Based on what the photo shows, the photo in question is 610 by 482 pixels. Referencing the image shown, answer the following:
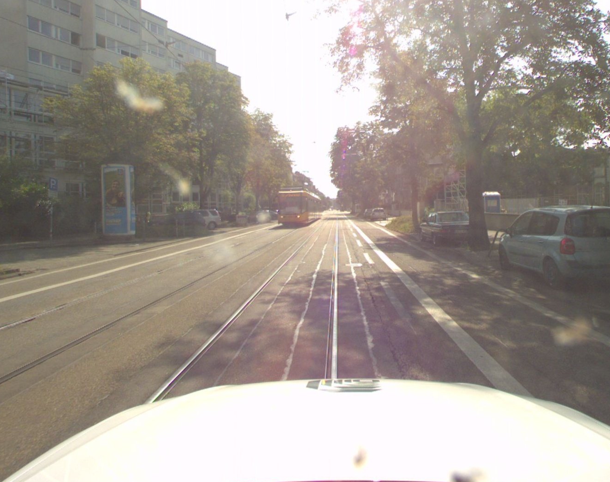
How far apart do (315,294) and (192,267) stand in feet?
17.4

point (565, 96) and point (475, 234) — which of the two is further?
point (475, 234)

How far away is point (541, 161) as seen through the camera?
142 feet

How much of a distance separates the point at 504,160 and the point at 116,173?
130ft

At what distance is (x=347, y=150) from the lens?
71124mm

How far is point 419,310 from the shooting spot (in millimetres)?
6556

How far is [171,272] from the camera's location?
11.2m

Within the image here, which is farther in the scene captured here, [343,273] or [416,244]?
[416,244]

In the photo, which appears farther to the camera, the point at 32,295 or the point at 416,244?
the point at 416,244

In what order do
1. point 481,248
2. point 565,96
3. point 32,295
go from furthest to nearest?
point 481,248 > point 565,96 > point 32,295

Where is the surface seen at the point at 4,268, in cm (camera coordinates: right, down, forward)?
(-781, 67, 1245)

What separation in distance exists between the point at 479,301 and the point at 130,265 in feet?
32.5

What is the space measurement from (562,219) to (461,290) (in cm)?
240

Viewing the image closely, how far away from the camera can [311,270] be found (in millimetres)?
10767

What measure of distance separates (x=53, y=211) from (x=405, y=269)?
2248cm

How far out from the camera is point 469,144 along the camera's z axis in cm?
1457

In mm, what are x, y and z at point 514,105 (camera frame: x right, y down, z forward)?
(6949, -4394, 13977)

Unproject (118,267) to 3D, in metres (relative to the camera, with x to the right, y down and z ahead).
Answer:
(-5.07, 0.68, 12.79)

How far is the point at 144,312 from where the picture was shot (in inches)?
274

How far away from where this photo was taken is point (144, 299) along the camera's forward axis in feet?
25.9

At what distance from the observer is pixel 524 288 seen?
333 inches

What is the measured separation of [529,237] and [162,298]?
24.4 feet

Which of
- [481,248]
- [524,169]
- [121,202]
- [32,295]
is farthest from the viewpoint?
[524,169]
